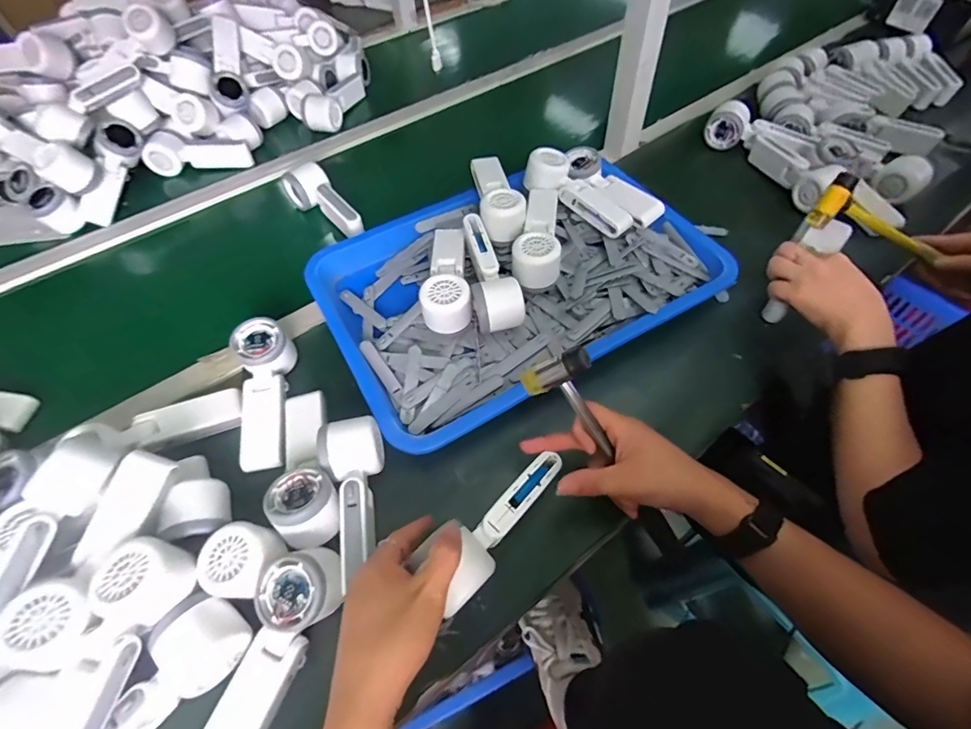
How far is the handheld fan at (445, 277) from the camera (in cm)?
56.7
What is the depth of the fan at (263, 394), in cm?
51.0
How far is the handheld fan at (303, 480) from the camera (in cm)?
45.7
